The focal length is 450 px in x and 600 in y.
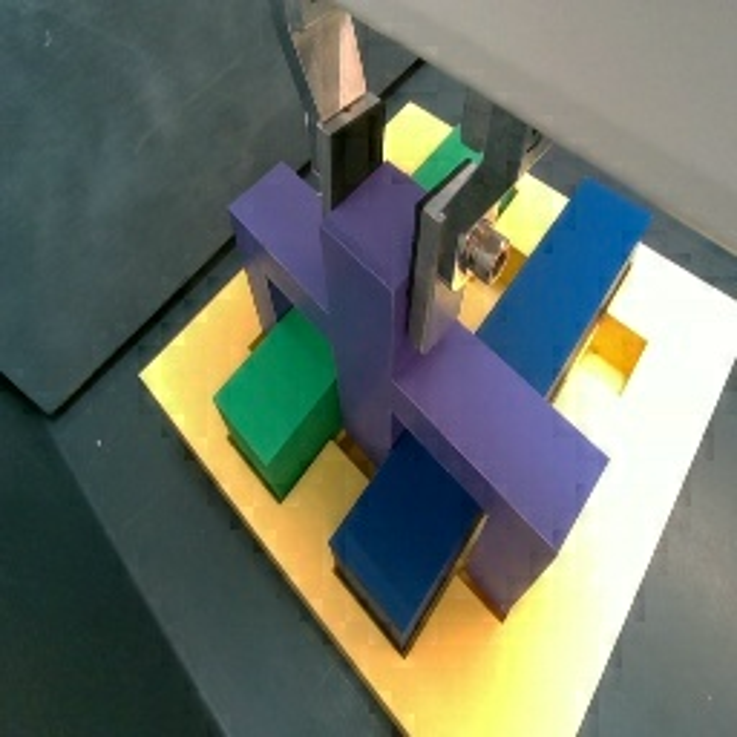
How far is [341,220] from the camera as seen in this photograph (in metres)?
0.14

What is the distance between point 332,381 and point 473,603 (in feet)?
0.29

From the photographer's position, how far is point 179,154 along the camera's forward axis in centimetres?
32.2

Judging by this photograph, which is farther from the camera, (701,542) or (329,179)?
(701,542)

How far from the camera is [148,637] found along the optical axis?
22.4 centimetres

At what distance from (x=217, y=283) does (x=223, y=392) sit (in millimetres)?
164

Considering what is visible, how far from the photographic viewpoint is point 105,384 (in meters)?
0.30

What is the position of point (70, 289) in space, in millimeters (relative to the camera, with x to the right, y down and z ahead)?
(-189, -40, 293)

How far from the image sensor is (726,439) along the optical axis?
0.26m

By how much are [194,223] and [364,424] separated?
0.21m

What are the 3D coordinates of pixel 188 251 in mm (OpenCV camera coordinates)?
(-125, -66, 328)

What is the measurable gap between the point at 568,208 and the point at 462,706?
18.4cm

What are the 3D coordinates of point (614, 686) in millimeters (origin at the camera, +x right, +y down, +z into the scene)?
(121, 112, 211)

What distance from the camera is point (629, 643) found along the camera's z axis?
21.8 centimetres

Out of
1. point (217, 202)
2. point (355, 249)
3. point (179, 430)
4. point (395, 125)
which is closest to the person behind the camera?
point (355, 249)

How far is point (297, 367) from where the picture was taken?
0.19 metres

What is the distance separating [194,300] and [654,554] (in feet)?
1.03

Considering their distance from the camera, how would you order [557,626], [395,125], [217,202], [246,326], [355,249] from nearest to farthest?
1. [355,249]
2. [557,626]
3. [246,326]
4. [395,125]
5. [217,202]

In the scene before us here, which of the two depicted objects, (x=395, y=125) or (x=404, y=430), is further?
(x=395, y=125)

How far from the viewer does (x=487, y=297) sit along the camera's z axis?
277 mm

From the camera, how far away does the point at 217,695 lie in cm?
22.1

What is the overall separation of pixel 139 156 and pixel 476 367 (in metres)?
0.27

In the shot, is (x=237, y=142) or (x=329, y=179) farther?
(x=237, y=142)
